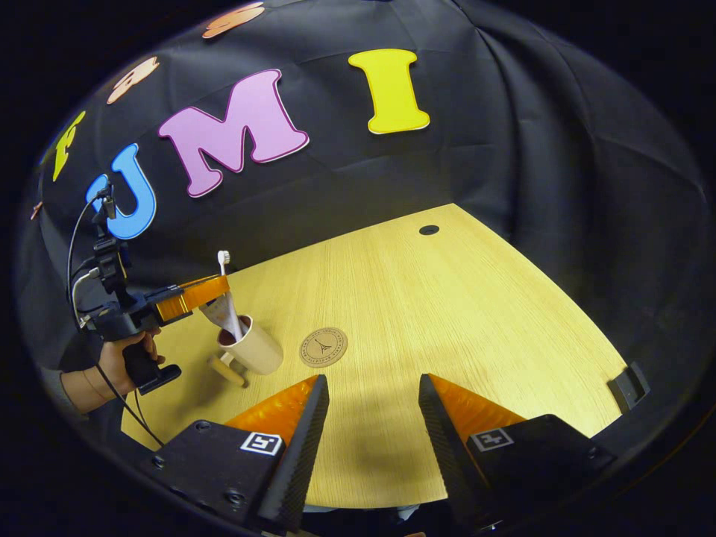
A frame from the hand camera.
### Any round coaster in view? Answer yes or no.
yes

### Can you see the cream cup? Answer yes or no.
yes

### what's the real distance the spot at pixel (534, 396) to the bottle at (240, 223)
no bottle in this image

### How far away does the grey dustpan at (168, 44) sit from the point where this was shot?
no grey dustpan in this image

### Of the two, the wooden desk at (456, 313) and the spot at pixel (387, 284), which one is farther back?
the spot at pixel (387, 284)

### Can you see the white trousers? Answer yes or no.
no

